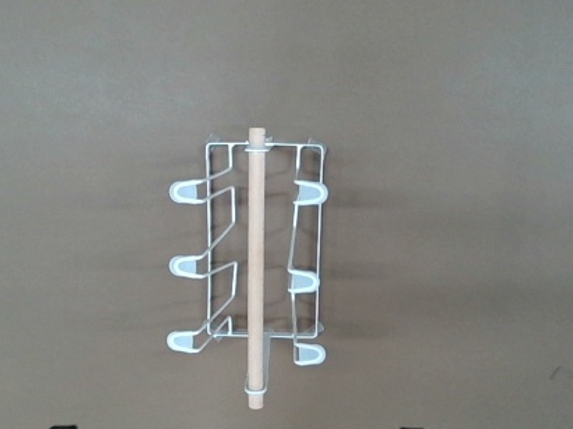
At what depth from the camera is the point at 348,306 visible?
647 millimetres

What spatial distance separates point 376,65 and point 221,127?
18.4 centimetres

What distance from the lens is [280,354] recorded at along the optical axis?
0.656 m

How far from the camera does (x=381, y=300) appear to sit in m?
0.646

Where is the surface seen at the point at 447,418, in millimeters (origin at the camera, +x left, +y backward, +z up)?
(-203, -666, -259)

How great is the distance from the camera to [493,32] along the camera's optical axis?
0.605 m

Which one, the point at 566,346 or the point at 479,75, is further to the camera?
the point at 566,346

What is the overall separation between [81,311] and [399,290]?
38.9cm

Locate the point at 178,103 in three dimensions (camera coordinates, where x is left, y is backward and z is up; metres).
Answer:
(0.122, -0.616, 0.125)

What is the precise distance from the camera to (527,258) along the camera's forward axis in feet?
2.094

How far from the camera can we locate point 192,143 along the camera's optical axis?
2.039ft

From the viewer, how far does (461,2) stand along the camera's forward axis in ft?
1.971

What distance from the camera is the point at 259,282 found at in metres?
0.466

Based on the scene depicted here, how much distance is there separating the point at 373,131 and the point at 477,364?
313 mm

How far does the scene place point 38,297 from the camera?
2.124ft

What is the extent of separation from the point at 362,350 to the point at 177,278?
243 mm

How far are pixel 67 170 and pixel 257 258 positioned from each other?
0.297 meters

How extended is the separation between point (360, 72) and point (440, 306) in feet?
0.945

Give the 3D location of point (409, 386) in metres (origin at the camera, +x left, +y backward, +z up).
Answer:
(-0.154, -0.661, -0.215)
